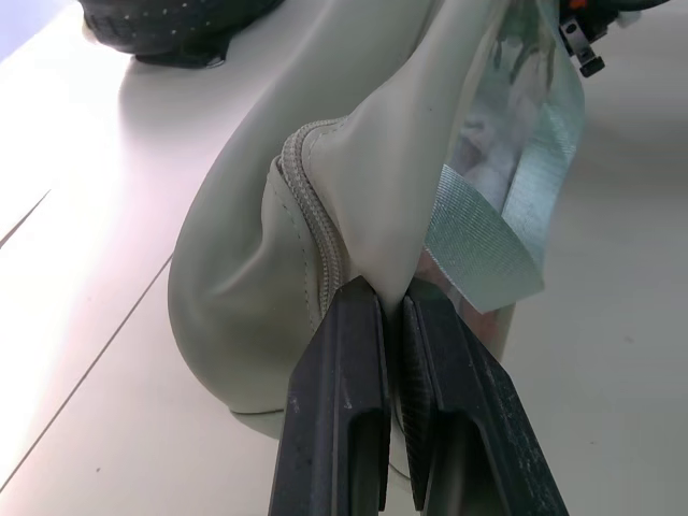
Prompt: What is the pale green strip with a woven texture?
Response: A fabric strap

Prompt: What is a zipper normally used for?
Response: It is used to open and close a bag or garment.

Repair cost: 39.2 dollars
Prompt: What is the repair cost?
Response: The repair cost is 39.2 dollars.

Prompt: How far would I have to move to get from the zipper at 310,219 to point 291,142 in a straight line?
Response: 2.0 cm

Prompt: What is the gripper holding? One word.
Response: Bag

